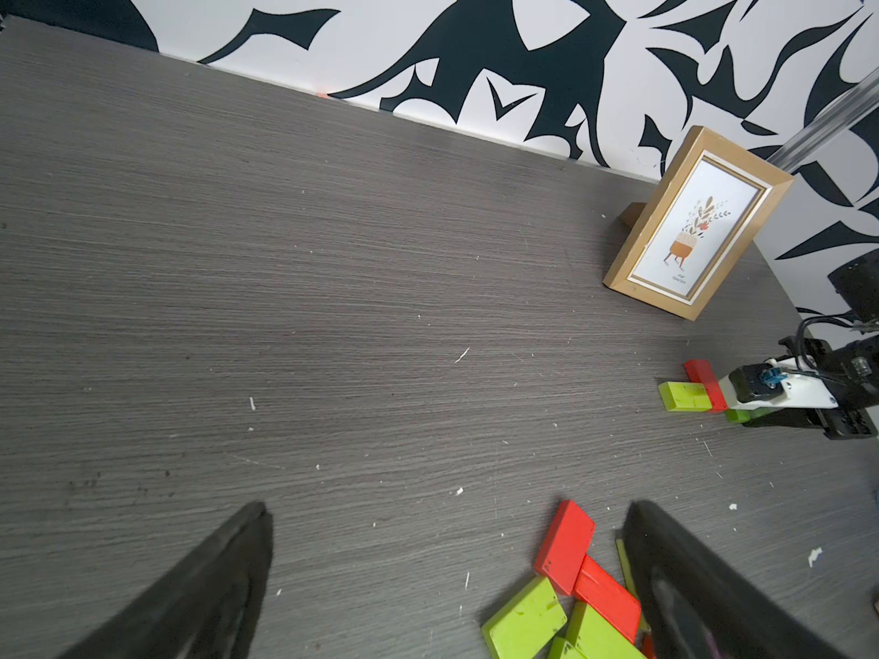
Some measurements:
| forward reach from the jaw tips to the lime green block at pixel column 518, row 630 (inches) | 3 |
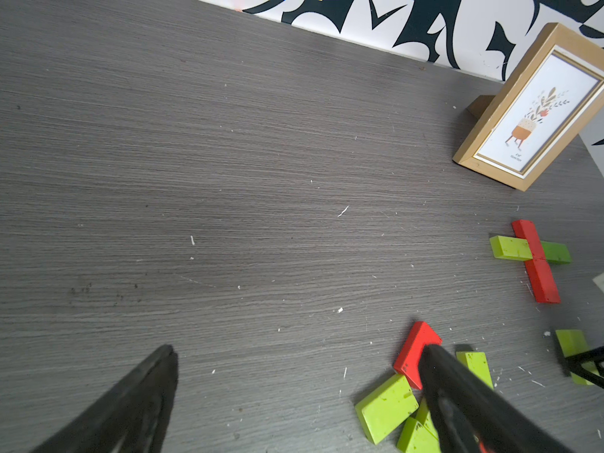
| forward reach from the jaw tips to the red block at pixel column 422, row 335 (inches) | 5 |
